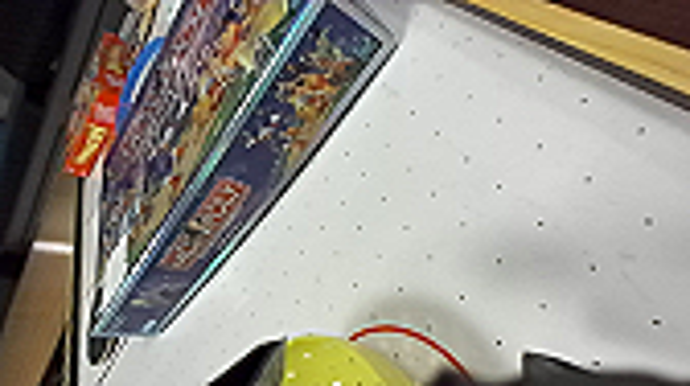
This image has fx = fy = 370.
Which is closer to where the photo was taken from, the spot at pixel (605, 71) or the spot at pixel (523, 67)?
The spot at pixel (605, 71)

The spot at pixel (544, 260) is less than 8 cm from camera, true? Reply YES or NO.
NO

What distance separates the spot at pixel (564, 277) from the camera? Measure in cm. No need to be exact.
Roughly 15 cm

camera to the spot at pixel (133, 178) distance pls
Measure in cm. No need to be exact.
Roughly 41 cm

Depth order question: does the spot at pixel (671, 215) come after the spot at pixel (445, 43) going away from the camera? Reply YES or NO.
NO

